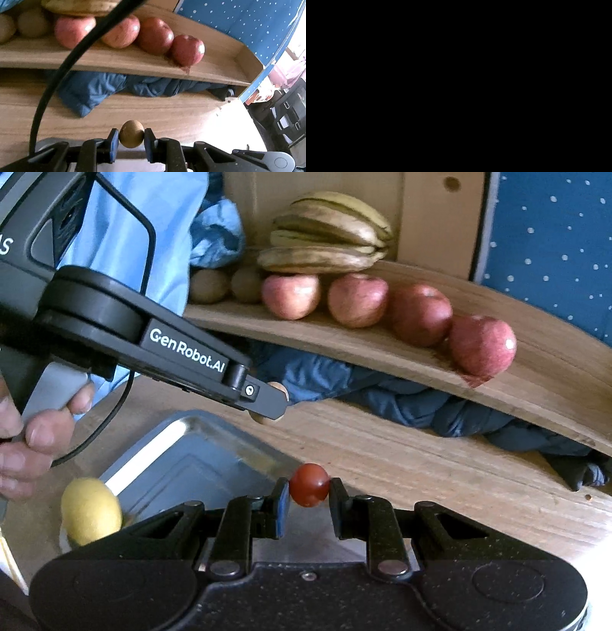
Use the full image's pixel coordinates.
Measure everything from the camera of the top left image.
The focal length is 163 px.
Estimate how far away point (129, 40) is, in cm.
25.3
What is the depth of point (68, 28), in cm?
19.8
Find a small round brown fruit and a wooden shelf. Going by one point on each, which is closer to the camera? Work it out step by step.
Small round brown fruit: at (131, 133), depth ≈ 14.8 cm
Wooden shelf: at (120, 63), depth ≈ 25.6 cm
Compare the depths: 14.8 < 25.6
Closer: small round brown fruit
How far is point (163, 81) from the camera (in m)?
0.317
